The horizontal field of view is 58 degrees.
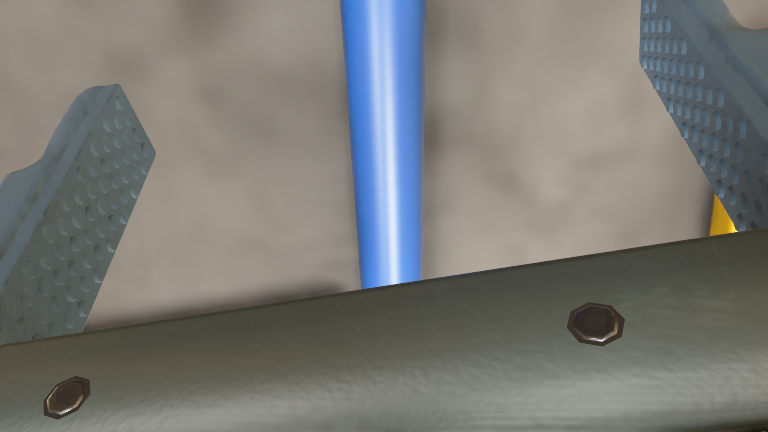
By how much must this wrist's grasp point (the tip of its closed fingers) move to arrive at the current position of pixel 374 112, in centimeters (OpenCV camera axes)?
(-0.1, 0.6, 2.0)

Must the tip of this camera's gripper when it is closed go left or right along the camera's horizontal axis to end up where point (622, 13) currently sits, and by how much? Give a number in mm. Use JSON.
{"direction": "right", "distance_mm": 62}

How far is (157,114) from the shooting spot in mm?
192

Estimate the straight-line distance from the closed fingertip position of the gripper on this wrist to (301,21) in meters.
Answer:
0.036

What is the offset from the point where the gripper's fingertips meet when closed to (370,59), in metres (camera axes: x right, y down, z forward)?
(-0.002, -0.005, 0.010)

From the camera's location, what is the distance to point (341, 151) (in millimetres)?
200

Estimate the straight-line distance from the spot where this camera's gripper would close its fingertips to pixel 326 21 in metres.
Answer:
0.033

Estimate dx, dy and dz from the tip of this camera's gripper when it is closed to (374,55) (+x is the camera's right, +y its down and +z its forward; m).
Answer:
(-0.001, -0.006, 0.009)

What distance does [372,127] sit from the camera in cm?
17.2

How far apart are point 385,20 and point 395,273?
81 mm

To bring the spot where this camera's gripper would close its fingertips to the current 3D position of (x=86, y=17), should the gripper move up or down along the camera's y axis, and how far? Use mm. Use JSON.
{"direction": "up", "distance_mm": 19}

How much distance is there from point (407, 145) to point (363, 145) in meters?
0.011

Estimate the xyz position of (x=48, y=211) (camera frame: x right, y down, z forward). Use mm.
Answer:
(-58, -1, 118)

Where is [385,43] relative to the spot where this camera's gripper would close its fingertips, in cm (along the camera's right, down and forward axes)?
(0.2, -0.8, 0.7)

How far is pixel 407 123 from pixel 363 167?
1.8cm

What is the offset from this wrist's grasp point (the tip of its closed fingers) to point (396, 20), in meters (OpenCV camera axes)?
(0.004, -0.012, 0.004)

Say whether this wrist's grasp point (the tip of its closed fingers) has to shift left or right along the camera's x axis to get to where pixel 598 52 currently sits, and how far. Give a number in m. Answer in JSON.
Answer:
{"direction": "right", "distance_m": 0.058}

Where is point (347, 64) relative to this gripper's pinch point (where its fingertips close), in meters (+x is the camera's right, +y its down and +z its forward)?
(-0.007, -0.006, 0.018)

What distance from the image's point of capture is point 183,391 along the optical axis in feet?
0.210

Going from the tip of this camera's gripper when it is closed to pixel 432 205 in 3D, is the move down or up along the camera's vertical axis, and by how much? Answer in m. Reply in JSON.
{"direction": "down", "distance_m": 0.028}
